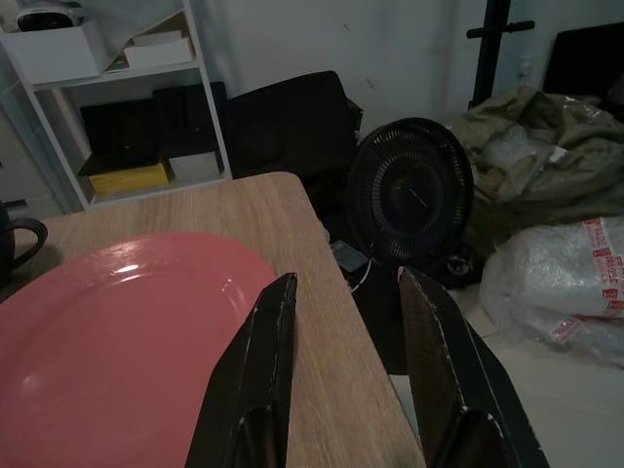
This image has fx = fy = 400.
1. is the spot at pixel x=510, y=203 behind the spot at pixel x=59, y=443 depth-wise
Yes.
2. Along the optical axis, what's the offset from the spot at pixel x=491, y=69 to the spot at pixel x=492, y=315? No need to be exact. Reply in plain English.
-41 centimeters, approximately.
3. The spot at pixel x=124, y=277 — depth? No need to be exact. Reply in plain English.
Its depth is about 30 centimeters.
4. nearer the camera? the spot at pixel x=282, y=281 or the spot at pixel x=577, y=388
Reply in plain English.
The spot at pixel x=282, y=281, I think.
